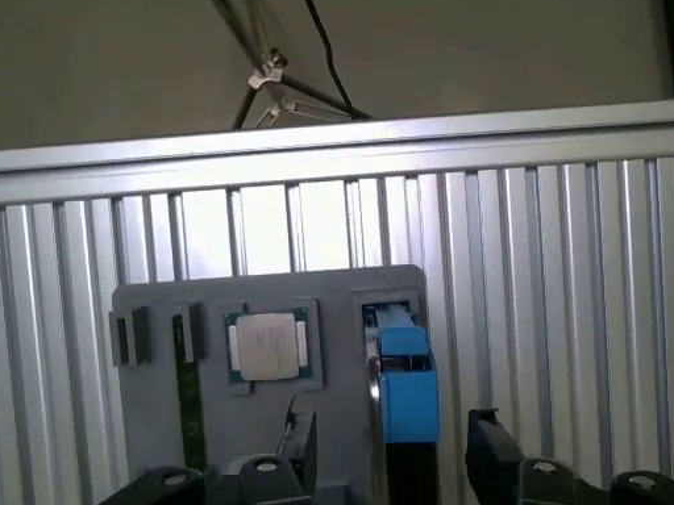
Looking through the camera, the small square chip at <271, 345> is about 328 millimeters away.
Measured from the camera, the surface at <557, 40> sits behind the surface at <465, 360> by 804 millimeters.
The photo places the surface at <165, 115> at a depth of 1171 millimeters.
